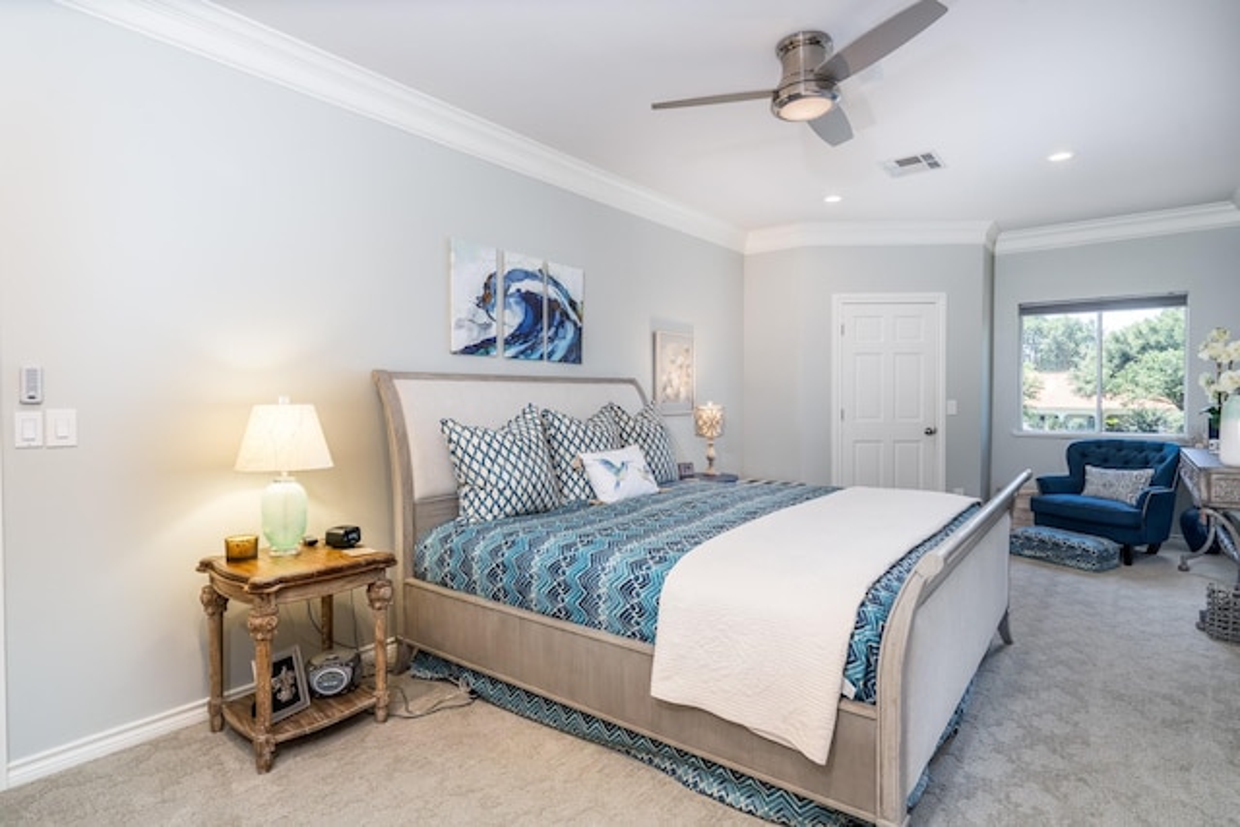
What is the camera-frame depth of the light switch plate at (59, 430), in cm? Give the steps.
Edge pixels: (61, 408), (61, 447)
Physical size across the line of sight ≈ 12.7 cm
Apparent size = 447 − 408 = 39 px
Focal length ≈ 660 px
Distance from the camera = focal length × physical size / apparent size = 660 × 12.7 / 39 = 214.9 cm
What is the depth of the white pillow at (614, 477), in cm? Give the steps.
Edge pixels: (587, 480), (648, 466)
Physical size across the line of sight ≈ 32.2 cm
Apparent size = √((648 − 587)² + (480 − 466)²) = 63 px
Distance from the camera = focal length × physical size / apparent size = 660 × 32.2 / 63 = 337.3 cm
